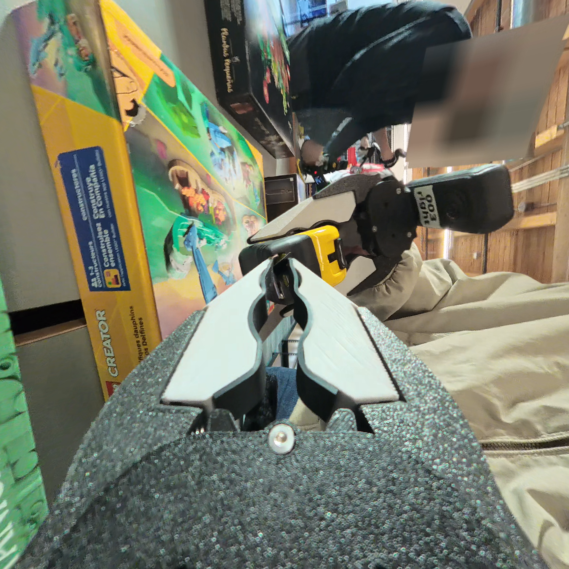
Query: Which lies at the greater depth: pixel (x=400, y=508) or pixel (x=442, y=196)? Reply in plain English.
Result: Pixel (x=442, y=196).
Query: In three-dimensional space, how far apart are pixel (x=217, y=343) and pixel (x=473, y=345)? In cm, please. Reply in plain English.
Result: Around 34.1 centimetres.
Query: what is distance between pixel (x=400, y=508) and pixel (x=158, y=14)
In cm, please. Reply in plain English.
Result: Just about 41.1 centimetres.
Query: At what distance from the camera does pixel (x=473, y=345) appear? In cm, please. Reply in plain English.
Result: I'd say 29.7 centimetres.
Query: How far does the camera sit from pixel (x=276, y=196)? In cm, please. Reply in plain English.
Result: It's 54.9 centimetres away.
Query: Is it the case that pixel (x=157, y=363) lies farther from the camera than pixel (x=158, y=14)? True or false?
Result: false
